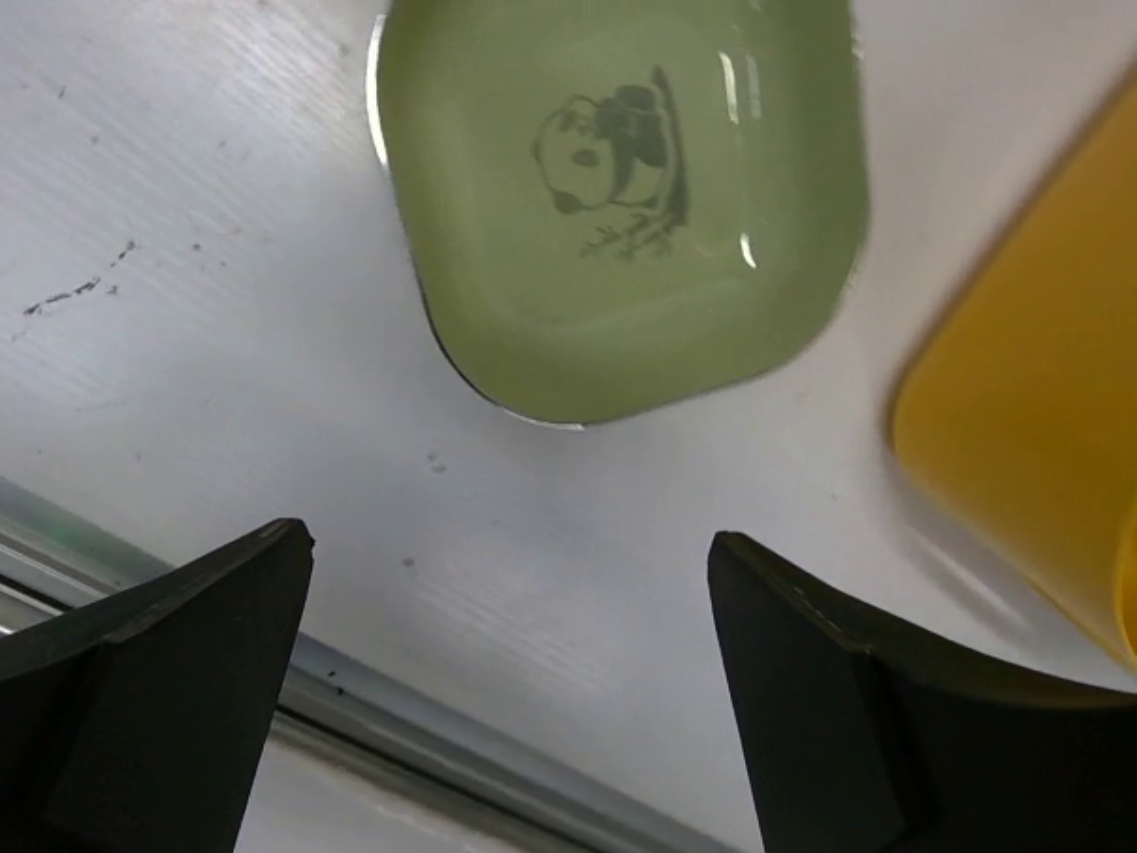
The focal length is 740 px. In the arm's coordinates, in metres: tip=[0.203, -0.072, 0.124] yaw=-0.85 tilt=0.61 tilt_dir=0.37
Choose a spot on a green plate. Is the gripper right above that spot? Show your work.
Green plate: at (633, 196)
Spot straight below the gripper: (439, 405)
Error right in the picture ≈ 0.066 m
Error up in the picture ≈ 0.069 m
Picture right, in the arm's axes = (cos(yaw), sin(yaw)) = (cos(-0.85), sin(-0.85)) = (0.660, -0.751)
Picture up, in the arm's axes = (-sin(yaw), cos(yaw)) = (0.751, 0.660)
Move = error right · picture right + error up · picture up = 0.066 · (0.660, -0.751) + 0.069 · (0.751, 0.660) = (0.095, -0.004) m
New position = tip + move = (0.203, -0.072) + (0.095, -0.004) = (0.298, -0.076) m
Length of the move = √(0.095² + (-0.004)²) = 0.095 m
Lined up (within 0.02 m)? 0.095 ≥ 0.02, so no
